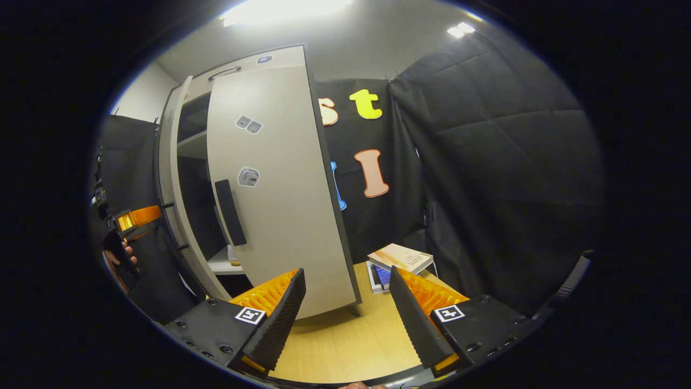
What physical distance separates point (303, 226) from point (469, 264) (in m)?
0.969

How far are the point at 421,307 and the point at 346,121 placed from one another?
104.6 cm

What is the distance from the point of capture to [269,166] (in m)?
0.316

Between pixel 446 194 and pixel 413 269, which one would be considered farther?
pixel 446 194

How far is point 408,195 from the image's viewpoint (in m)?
1.025

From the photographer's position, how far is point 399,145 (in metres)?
1.020

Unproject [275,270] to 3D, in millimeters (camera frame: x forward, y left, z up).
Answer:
(329, 161, -185)

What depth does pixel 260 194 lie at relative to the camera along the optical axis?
31.2 centimetres

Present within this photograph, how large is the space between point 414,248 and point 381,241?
23.3 centimetres

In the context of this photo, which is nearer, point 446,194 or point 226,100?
point 226,100

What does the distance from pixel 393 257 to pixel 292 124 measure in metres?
0.714

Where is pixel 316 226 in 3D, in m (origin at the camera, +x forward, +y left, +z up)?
(0.372, 0.067, -0.070)

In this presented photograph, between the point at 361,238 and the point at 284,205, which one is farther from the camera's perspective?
the point at 361,238

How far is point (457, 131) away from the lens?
622 mm

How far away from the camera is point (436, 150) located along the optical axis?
0.813 metres

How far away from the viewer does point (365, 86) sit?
3.133 ft

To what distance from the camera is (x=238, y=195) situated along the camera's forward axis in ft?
0.947

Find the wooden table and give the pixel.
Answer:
(345,346)
